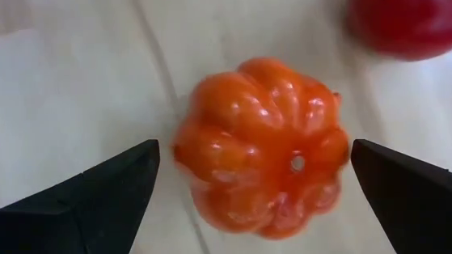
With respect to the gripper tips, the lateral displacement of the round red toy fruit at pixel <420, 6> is 7 centimeters to the right.
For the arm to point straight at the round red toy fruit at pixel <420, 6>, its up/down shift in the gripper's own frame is 6 centimeters up.
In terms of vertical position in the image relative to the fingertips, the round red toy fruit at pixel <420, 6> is further up.
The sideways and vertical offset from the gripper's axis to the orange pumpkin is 0 centimeters to the left and 1 centimeter up.
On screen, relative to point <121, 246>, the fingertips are higher.
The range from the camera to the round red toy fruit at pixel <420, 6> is 12 centimeters.
